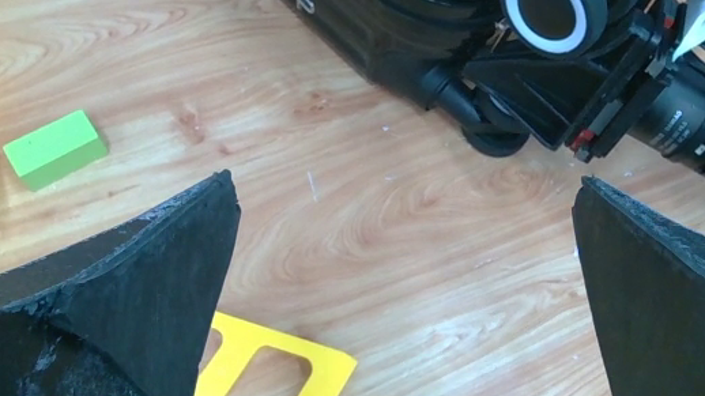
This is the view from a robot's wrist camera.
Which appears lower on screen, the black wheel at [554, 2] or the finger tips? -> The finger tips
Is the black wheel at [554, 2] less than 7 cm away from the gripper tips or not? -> Nope
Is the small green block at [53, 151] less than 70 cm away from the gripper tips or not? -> Yep
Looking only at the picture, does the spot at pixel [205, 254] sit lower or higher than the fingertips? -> Lower
